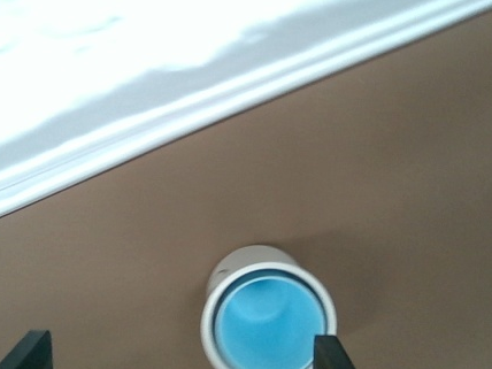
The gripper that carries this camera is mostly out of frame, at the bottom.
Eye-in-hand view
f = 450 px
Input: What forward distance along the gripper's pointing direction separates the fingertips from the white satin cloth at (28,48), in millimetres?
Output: 230
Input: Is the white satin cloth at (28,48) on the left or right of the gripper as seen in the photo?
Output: left
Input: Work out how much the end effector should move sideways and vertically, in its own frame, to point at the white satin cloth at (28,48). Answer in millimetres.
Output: 147 left and 160 up
